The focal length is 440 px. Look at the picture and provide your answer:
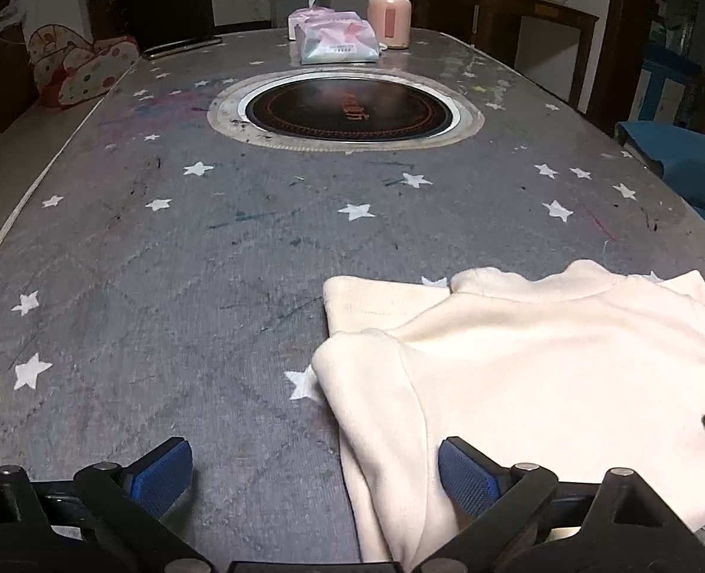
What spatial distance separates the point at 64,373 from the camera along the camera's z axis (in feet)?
0.635

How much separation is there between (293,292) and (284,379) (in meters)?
0.059

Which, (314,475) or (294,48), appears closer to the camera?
(314,475)

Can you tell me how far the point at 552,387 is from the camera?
178mm

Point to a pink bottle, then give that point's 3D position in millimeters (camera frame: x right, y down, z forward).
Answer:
(390, 12), at (78, -496, 676)

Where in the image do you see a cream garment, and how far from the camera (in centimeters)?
(550, 372), 18.5 centimeters

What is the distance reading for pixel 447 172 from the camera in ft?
1.181

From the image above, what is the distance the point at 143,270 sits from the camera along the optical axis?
25.5 centimetres

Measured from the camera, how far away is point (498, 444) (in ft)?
0.511

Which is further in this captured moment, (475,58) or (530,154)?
(475,58)

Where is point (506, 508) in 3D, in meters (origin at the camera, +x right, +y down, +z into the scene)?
(0.033, 0.045, 0.080)

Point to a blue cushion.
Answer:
[691,165]

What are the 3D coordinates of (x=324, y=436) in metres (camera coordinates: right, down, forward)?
(-0.011, 0.064, 0.179)

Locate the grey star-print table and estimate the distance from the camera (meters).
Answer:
(148, 301), 0.234 meters

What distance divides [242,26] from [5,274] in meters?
4.647

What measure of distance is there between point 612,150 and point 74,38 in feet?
13.538

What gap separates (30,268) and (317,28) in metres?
0.541

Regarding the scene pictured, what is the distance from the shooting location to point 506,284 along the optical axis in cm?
22.9

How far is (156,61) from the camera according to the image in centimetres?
71.6

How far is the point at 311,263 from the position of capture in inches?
10.33

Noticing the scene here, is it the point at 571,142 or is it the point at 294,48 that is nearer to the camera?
the point at 571,142

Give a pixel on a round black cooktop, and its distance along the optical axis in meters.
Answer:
(346, 109), 0.475 meters
